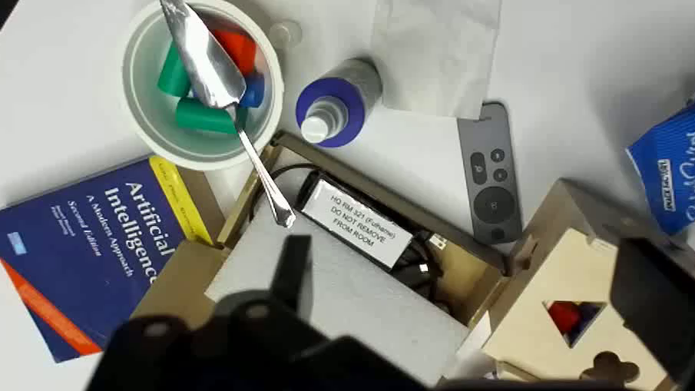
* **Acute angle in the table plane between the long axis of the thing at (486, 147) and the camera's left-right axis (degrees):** 78
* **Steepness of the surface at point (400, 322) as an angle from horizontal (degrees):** 26
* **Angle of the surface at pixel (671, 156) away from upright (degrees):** 65
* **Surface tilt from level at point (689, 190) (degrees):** 6
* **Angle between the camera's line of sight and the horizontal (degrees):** 69
